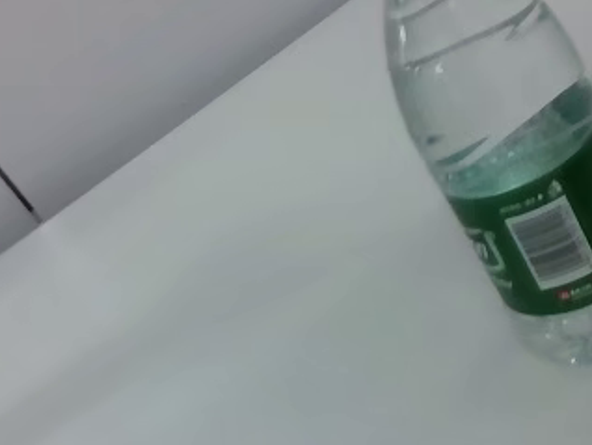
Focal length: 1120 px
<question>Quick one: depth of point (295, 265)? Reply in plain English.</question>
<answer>584 mm.</answer>
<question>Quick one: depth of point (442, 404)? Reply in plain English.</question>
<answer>425 mm.</answer>
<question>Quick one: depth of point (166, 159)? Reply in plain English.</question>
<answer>823 mm.</answer>
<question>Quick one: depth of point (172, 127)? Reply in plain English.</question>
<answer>901 mm.</answer>
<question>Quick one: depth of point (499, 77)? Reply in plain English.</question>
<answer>346 mm.</answer>
